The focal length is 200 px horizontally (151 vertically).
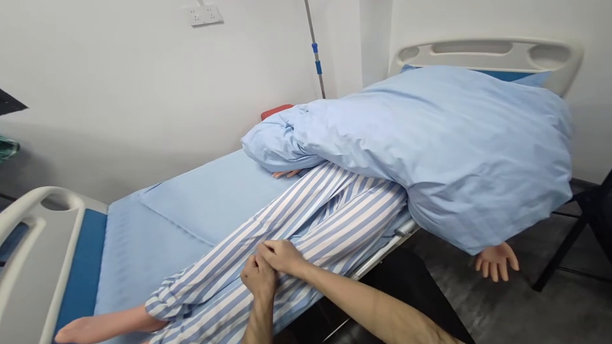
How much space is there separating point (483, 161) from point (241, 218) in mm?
726

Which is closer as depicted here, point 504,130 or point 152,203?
point 504,130

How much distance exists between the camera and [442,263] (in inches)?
40.72

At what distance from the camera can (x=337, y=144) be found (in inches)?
22.04

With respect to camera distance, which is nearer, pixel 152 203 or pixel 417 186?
pixel 417 186

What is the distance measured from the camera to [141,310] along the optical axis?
0.497 m

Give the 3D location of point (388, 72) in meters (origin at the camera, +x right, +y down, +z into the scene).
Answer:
(0.635, -1.008, 1.496)

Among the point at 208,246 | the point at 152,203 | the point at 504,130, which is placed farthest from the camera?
the point at 152,203

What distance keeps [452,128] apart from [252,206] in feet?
2.272

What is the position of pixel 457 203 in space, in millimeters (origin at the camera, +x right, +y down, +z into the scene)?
(321, 87, 427)

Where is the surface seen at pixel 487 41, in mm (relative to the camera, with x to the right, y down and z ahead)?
(864, -815, 896)

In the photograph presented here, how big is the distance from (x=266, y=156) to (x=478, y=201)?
0.644m

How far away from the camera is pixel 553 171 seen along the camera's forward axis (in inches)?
16.10

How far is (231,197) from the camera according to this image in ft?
2.746

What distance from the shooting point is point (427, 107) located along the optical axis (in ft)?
1.587

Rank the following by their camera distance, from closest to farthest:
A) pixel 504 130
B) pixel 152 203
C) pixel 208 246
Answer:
pixel 504 130
pixel 208 246
pixel 152 203

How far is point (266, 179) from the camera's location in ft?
2.976

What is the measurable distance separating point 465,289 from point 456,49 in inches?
61.99

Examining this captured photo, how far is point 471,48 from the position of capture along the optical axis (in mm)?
951

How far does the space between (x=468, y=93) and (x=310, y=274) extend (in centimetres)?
65.9

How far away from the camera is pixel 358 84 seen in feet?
4.659

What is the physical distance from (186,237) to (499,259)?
1.018 metres
